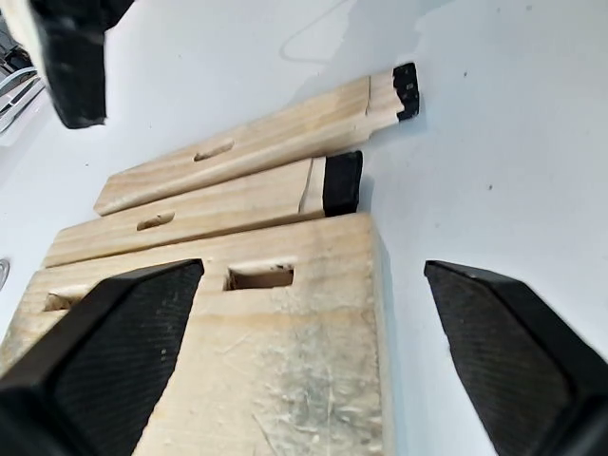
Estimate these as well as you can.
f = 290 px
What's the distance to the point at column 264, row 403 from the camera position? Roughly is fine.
104 mm
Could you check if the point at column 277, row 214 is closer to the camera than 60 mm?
no
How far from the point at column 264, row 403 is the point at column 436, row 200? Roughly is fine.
114 mm
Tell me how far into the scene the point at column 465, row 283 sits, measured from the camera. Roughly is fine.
74 mm
